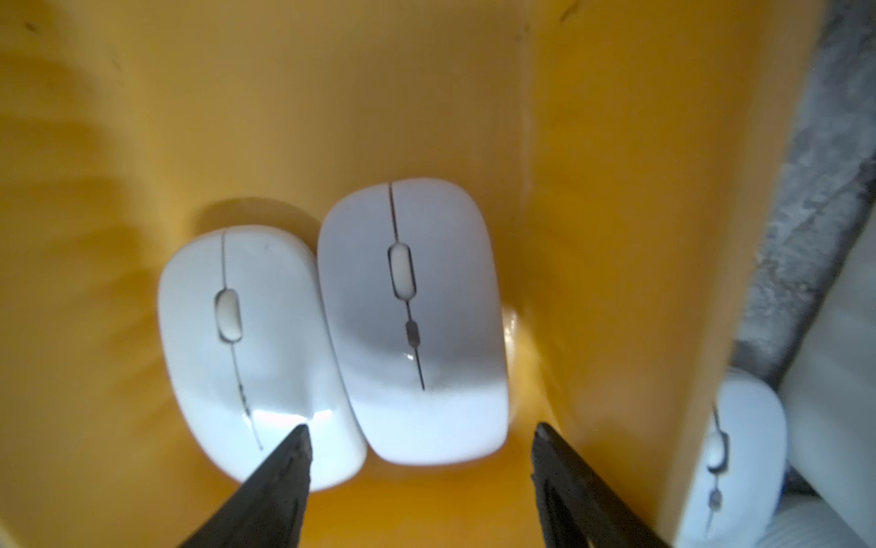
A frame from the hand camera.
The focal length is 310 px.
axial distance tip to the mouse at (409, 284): 1.7 centimeters
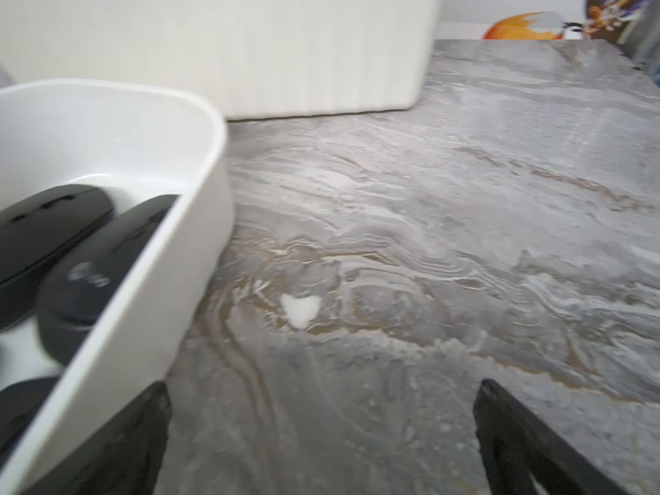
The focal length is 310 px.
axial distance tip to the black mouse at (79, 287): 4.2 centimeters
